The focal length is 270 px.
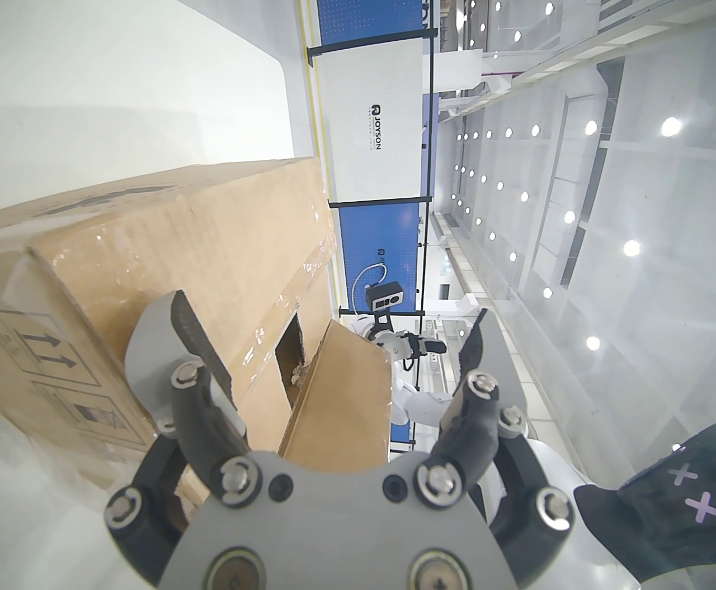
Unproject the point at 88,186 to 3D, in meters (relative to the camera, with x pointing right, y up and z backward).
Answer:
(-0.214, 0.096, -0.211)

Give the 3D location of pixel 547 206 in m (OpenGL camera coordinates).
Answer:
(3.538, 1.610, -4.433)

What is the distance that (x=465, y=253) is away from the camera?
6508 millimetres

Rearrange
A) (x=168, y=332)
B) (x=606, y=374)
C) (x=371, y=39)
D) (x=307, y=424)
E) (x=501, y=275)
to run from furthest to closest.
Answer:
(x=501, y=275) > (x=606, y=374) > (x=371, y=39) > (x=307, y=424) > (x=168, y=332)

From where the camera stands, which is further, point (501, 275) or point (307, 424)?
point (501, 275)

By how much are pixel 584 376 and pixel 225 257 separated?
211.42 inches

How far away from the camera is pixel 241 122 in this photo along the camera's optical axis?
1.409ft

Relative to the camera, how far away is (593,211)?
3674mm

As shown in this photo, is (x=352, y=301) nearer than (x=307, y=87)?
No

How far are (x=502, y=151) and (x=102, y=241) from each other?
709.9cm

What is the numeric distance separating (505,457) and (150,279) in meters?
0.135

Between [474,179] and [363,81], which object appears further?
[474,179]

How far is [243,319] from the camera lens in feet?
0.547

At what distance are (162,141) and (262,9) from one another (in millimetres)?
2230

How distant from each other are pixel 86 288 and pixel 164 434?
0.051 metres

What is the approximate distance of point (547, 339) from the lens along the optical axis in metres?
4.546

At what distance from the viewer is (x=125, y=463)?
13.1 centimetres

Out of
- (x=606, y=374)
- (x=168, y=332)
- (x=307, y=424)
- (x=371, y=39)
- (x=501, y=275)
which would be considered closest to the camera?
(x=168, y=332)

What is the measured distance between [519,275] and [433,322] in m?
1.921

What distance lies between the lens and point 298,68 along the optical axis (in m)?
2.281

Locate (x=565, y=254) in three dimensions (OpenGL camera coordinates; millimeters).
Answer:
(3587, 734, -4143)

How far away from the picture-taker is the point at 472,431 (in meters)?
0.068

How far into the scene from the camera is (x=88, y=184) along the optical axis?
211 mm
